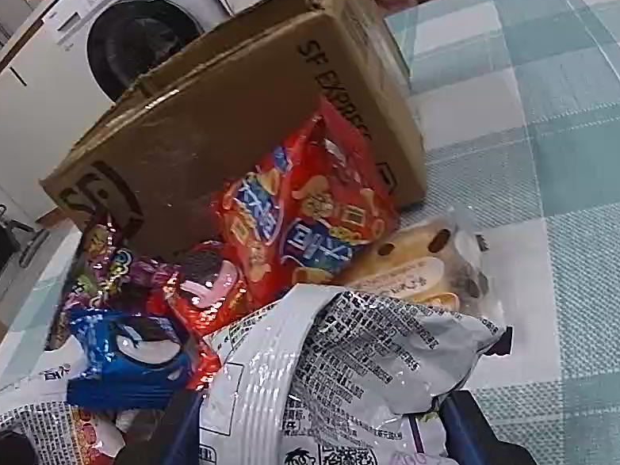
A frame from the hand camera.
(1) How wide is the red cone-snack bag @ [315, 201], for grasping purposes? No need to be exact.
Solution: 81 mm
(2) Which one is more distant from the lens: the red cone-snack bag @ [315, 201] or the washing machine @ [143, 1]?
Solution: The washing machine
